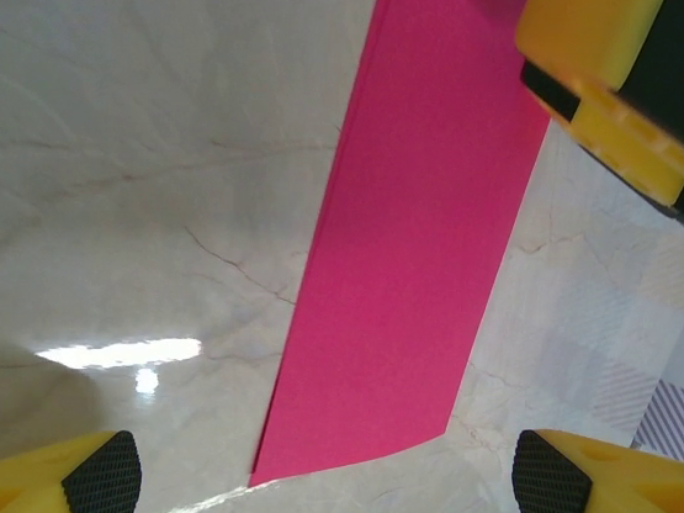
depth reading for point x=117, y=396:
0.094 m.
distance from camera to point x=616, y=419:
0.462 m.
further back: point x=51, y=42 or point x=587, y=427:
Point x=587, y=427.
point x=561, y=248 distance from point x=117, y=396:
0.202 m.
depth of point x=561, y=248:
0.229 m.
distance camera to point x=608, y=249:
0.278 m.
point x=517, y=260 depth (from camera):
0.200 m.
